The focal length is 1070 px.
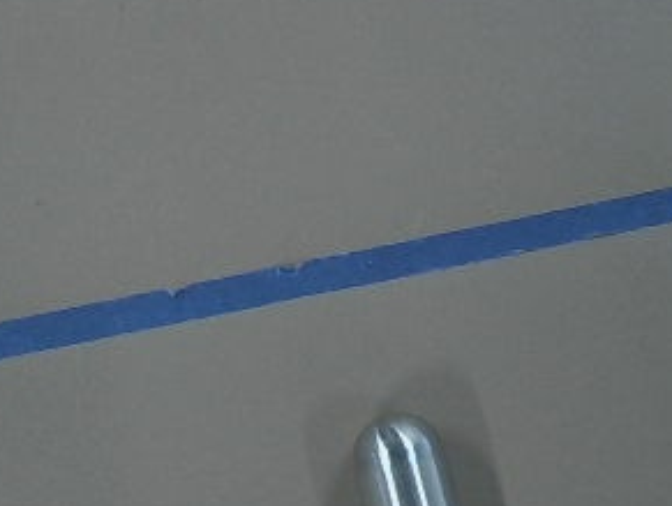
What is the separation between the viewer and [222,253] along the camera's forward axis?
0.297m

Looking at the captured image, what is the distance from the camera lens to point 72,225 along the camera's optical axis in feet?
0.973

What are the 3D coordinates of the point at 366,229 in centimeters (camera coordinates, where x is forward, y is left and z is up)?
(29.8, -0.8, 0.6)

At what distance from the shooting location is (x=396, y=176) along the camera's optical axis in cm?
29.9

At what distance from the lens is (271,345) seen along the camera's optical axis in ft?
0.964

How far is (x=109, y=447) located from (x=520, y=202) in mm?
130

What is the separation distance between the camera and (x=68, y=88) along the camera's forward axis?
0.987 ft

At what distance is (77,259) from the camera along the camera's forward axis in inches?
11.64

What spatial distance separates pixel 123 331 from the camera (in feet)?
0.965

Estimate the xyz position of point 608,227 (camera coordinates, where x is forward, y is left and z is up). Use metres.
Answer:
(0.299, -0.077, 0.007)

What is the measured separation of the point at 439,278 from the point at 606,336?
50mm

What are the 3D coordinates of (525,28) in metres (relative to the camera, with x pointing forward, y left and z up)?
(0.304, -0.054, 0.063)

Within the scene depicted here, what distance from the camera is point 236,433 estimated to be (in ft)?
0.955

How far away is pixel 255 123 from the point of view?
0.300m

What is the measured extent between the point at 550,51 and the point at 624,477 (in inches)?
4.79

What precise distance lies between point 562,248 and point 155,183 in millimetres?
113

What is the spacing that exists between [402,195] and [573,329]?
6.1 centimetres

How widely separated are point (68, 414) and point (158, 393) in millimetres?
24
